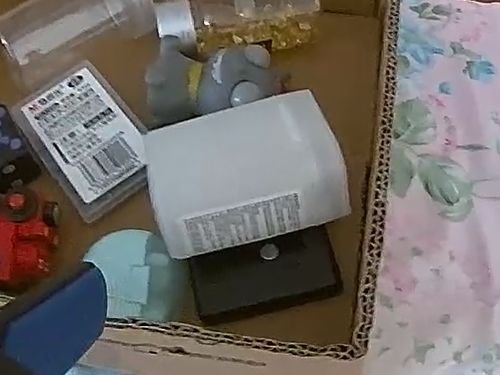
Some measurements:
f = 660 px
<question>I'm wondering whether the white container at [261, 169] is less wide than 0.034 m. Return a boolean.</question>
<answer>False</answer>
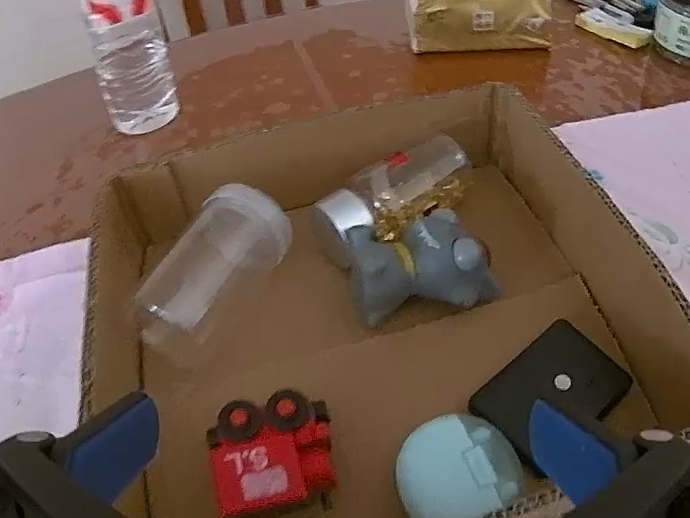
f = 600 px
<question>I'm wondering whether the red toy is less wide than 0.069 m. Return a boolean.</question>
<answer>True</answer>
